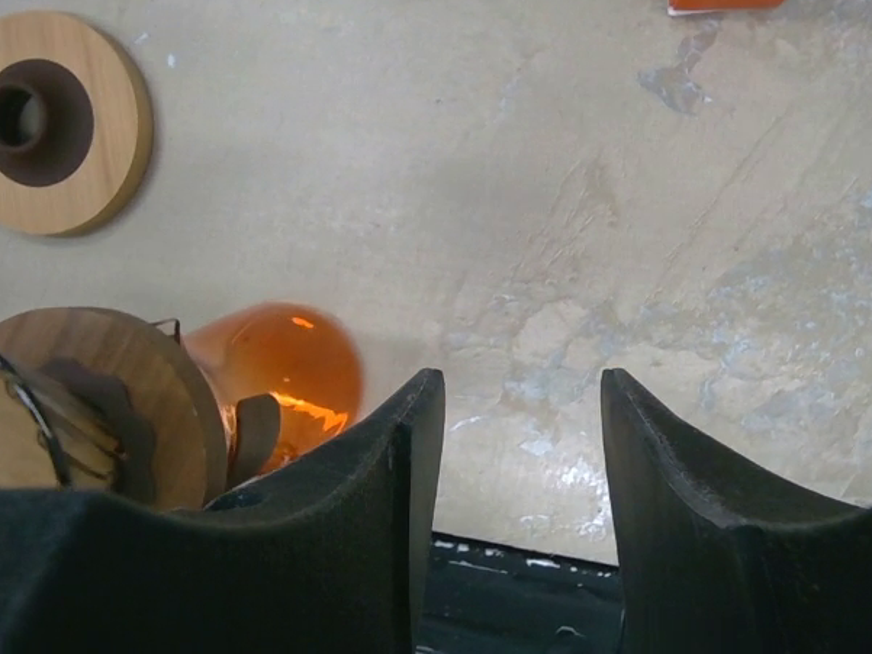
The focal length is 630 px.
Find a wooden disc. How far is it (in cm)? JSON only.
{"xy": [44, 102], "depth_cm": 32.6}
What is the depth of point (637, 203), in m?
0.317
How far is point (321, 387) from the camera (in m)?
0.338
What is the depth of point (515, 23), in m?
0.320
